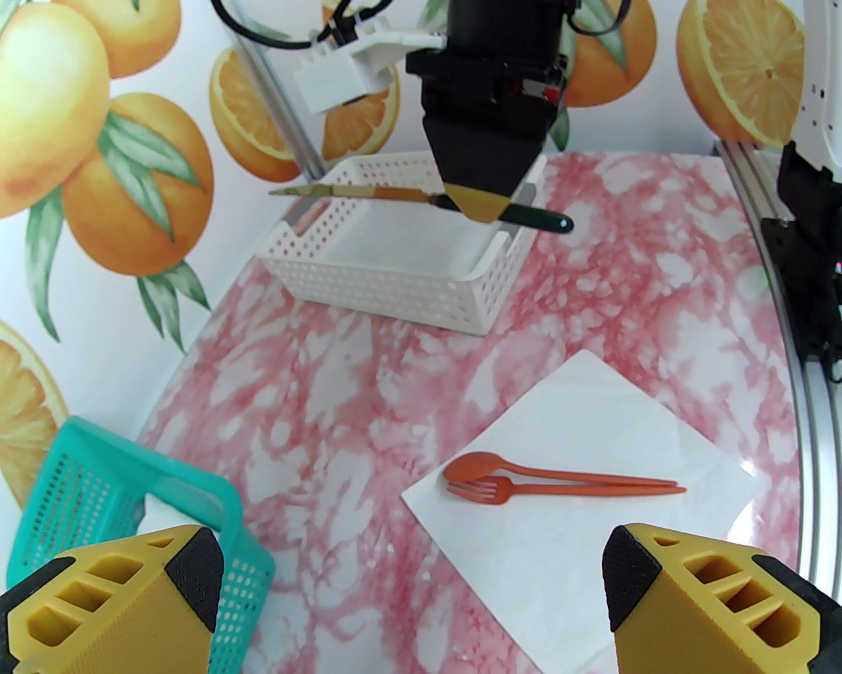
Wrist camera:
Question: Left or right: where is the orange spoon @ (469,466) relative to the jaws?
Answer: right

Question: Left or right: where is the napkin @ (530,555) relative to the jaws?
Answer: right

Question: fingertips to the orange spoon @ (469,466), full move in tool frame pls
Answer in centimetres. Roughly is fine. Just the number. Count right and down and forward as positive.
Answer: (6, 14, 17)

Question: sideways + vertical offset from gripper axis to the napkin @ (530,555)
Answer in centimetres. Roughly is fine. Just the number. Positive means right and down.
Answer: (9, 17)

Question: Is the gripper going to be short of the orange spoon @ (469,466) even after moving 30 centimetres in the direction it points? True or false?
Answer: false

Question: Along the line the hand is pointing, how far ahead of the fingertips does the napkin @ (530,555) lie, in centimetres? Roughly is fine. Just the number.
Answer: 11

